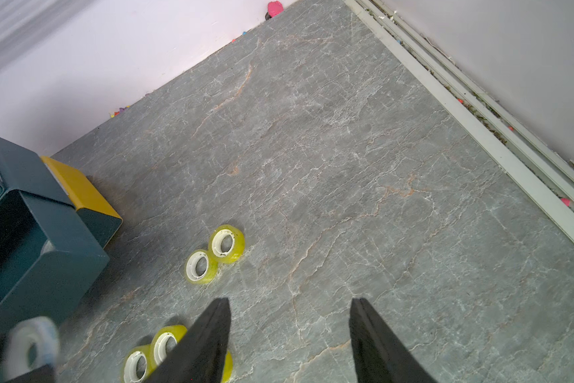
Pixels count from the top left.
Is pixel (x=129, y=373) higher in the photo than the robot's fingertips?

No.

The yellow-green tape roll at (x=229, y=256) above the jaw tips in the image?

Yes.

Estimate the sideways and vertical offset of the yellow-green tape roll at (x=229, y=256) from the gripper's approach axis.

Move 7.9 centimeters left and 12.6 centimeters down.

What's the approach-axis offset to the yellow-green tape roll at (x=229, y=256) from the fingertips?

About 16.7 centimeters.

